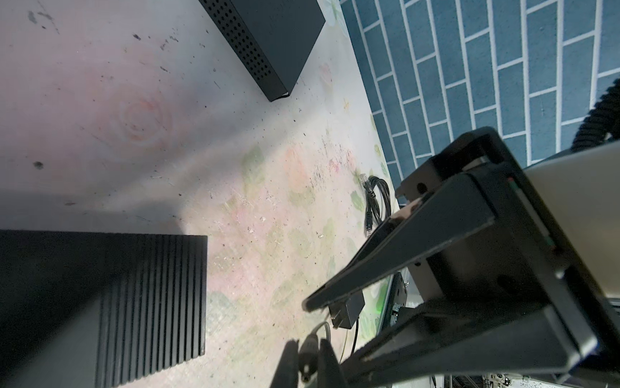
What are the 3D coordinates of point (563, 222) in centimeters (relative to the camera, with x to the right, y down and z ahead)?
(9.3, 1.0, 9.0)

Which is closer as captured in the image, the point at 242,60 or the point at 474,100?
the point at 242,60

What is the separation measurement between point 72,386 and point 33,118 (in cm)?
11.4

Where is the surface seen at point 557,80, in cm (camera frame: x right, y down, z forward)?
(42.3, -18.0, 43.4)

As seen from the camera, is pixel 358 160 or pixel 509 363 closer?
pixel 509 363

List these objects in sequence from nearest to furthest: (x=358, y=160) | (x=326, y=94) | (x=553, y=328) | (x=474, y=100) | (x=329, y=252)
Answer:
(x=553, y=328) → (x=329, y=252) → (x=326, y=94) → (x=358, y=160) → (x=474, y=100)

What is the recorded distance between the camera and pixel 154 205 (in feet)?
0.49

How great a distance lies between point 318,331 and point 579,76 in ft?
1.86

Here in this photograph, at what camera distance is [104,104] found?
13.9 cm

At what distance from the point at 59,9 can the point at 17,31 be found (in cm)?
2.4

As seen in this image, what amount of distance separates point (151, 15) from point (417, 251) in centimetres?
21.4

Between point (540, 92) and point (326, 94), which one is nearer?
point (326, 94)

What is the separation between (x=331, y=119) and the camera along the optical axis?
0.37 m

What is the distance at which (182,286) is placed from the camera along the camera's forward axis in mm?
130

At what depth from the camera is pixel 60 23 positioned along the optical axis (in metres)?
0.13

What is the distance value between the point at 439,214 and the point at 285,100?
22.9 cm

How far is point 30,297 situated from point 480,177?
0.17 m

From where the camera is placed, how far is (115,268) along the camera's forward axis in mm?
109

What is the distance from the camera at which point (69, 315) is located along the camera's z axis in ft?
0.31

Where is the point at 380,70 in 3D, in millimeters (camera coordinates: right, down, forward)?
(151, -246, 544)

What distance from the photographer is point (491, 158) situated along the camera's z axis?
10.5 centimetres

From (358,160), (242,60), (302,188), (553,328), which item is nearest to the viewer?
(553,328)

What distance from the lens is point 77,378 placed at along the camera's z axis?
3.63 inches
